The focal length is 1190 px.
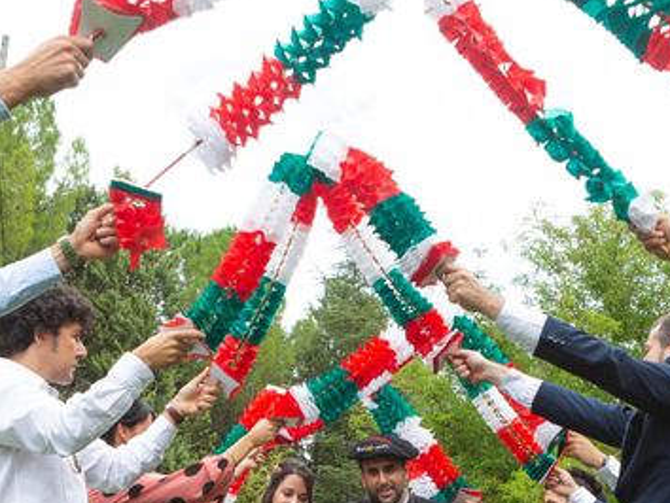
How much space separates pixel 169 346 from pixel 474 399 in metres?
2.97

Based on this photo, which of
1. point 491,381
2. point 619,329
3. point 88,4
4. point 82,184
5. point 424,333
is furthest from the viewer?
point 82,184

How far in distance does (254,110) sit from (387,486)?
8.76ft

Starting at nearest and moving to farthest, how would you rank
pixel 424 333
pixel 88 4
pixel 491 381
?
1. pixel 88 4
2. pixel 491 381
3. pixel 424 333

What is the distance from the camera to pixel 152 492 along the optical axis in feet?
18.8

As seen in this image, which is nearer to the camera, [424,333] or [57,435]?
[57,435]

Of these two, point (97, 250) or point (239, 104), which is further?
point (239, 104)

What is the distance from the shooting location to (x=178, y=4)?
4.80m

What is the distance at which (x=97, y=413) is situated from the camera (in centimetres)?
422

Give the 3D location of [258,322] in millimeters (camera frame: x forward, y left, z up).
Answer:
(6544, 419, -389)

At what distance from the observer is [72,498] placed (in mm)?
4567

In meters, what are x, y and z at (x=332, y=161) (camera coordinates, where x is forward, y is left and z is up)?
(6.46, 0.01, 0.48)

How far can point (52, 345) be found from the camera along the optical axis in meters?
4.92

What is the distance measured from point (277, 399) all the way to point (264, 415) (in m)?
0.12

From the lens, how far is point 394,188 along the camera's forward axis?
6.28m

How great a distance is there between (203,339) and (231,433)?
338cm

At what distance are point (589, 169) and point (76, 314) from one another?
224 cm

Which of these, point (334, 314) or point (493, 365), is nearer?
point (493, 365)

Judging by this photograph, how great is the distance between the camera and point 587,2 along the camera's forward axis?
183 inches

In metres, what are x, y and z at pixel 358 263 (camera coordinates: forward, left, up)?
(7.12, -0.14, -0.07)

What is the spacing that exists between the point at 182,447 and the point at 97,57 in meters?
27.3

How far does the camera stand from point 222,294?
596 centimetres

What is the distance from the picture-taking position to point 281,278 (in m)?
6.65
